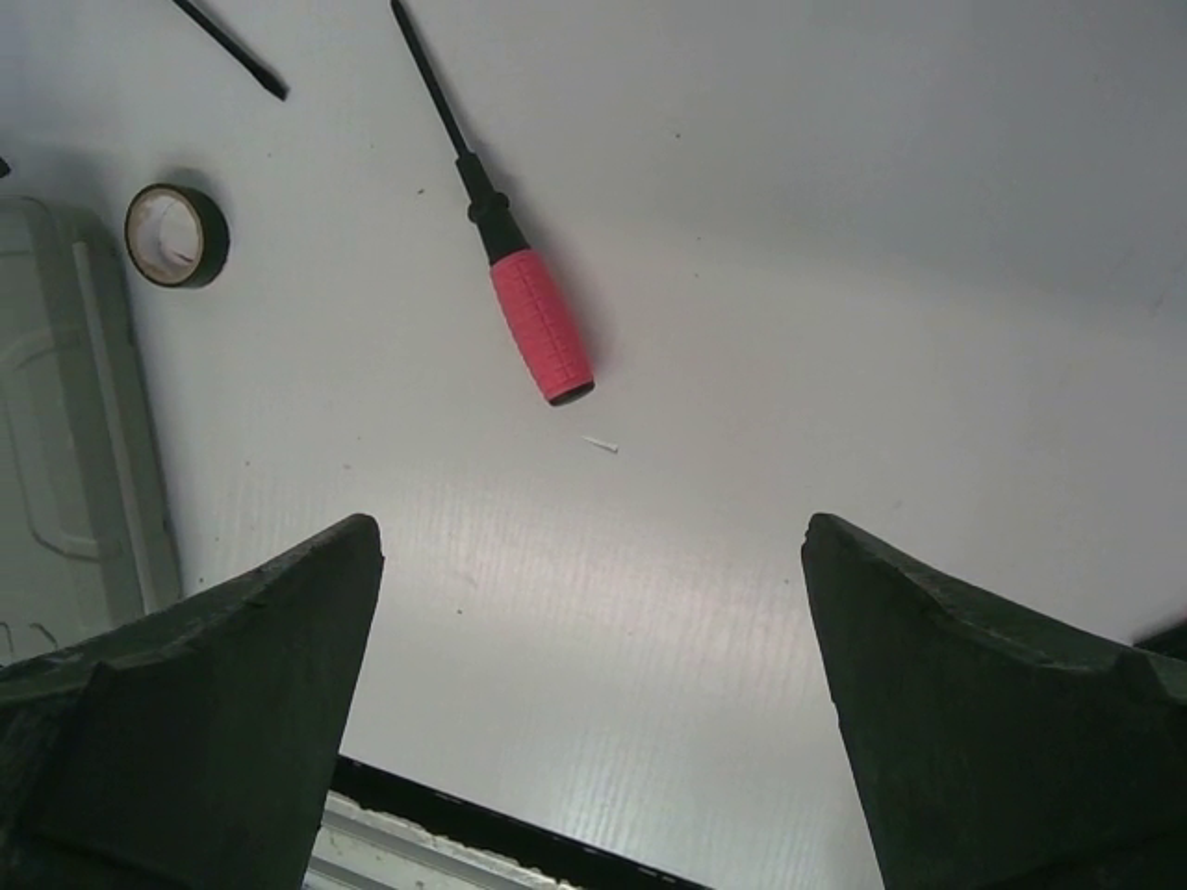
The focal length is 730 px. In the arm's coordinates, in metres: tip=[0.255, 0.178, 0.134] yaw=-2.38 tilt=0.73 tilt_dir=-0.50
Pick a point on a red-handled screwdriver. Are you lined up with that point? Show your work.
Red-handled screwdriver: pixel (538, 316)
Spot straight below the gripper: (682, 423)
Gap right in the image ≈ -0.048 m
Gap up in the image ≈ 0.039 m
Image right, in the arm's axes = (cos(yaw), sin(yaw)) = (cos(-2.38), sin(-2.38)) = (-0.724, -0.690)
Image up, in the arm's axes = (-sin(yaw), cos(yaw)) = (0.690, -0.724)
Move = gap right × image right + gap up × image up = -0.048 × (-0.724, -0.690) + 0.039 × (0.690, -0.724) = (0.062, 0.005) m
Target = tip + move = (0.255, 0.178) + (0.062, 0.005) = (0.317, 0.183) m
Distance to move = √(0.062² + 0.005²) = 0.062 m
Lined up (within 0.02 m)? 0.062 ≥ 0.02, so no
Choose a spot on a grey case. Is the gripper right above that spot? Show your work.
Grey case: pixel (88, 557)
Spot straight below the gripper: (682, 423)
Gap right in the image ≈ -0.245 m
Gap up in the image ≈ -0.062 m
Image right, in the arm's axes = (cos(yaw), sin(yaw)) = (cos(-2.38), sin(-2.38)) = (-0.724, -0.690)
Image up, in the arm's axes = (-sin(yaw), cos(yaw)) = (0.690, -0.724)
Move = gap right × image right + gap up × image up = -0.245 × (-0.724, -0.690) + (-0.062) × (0.690, -0.724) = (0.135, 0.214) m
Target = tip + move = (0.255, 0.178) + (0.135, 0.214) = (0.390, 0.392) m
Distance to move = √(0.135² + 0.214²) = 0.253 m
Lined up (within 0.02 m)? 0.253 ≥ 0.02, so no
